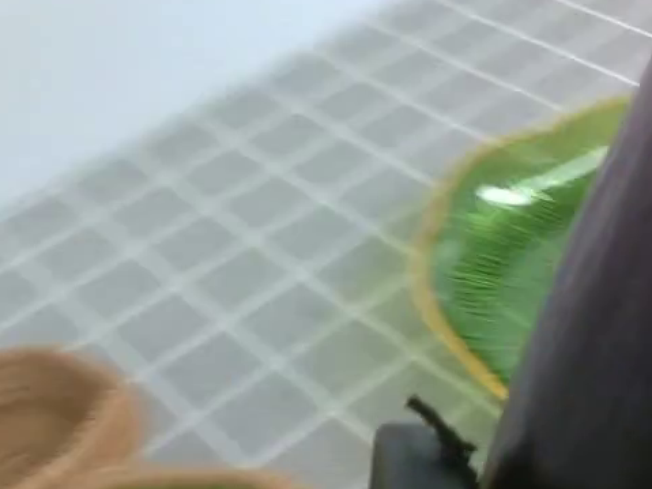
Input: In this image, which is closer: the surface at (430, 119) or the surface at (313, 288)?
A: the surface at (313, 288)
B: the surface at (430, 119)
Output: A
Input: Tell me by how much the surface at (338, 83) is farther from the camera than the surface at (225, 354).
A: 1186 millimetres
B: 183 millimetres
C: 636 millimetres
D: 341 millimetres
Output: B
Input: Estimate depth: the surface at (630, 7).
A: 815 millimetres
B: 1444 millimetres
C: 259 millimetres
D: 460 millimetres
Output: A
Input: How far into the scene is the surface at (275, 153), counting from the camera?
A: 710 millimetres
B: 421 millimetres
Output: A
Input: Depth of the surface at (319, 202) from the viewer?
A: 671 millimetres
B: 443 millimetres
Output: A
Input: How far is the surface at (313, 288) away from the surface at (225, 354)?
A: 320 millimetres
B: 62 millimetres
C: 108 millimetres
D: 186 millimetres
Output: B
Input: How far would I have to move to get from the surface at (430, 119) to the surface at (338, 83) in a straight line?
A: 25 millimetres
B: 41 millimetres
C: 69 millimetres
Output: C
